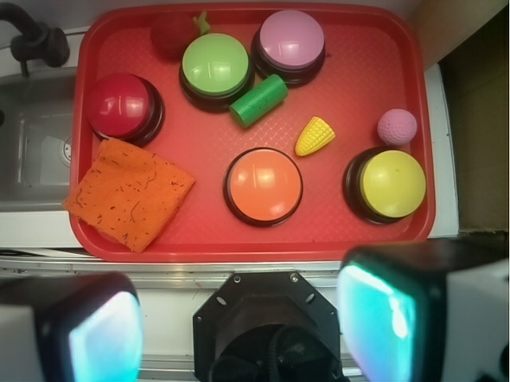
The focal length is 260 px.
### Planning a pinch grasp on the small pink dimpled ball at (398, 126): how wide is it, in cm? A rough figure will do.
Approximately 4 centimeters

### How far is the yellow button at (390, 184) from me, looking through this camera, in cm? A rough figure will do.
Approximately 27 centimeters

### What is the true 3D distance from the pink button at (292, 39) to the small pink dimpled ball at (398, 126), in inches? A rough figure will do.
Approximately 6 inches

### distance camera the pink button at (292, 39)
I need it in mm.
Approximately 276 millimeters

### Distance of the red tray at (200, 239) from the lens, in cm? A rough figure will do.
Approximately 31 centimeters

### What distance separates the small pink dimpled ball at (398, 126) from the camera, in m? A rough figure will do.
Approximately 0.27 meters

